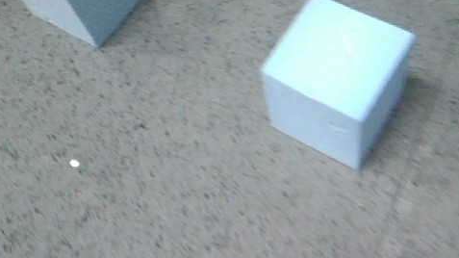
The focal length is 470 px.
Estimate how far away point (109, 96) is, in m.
0.31
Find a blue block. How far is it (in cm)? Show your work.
Pixel: (336, 71)
Edge pixels: (301, 141), (365, 14)
Span in the image = sqrt((365 - 301)^2 + (141 - 14)^2) = 142 px
True span: about 7.8 cm
Depth = focal length * true span / span in the image = 470 * 7.8 / 142 = 25.8 cm
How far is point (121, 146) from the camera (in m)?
0.30
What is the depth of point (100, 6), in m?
0.30
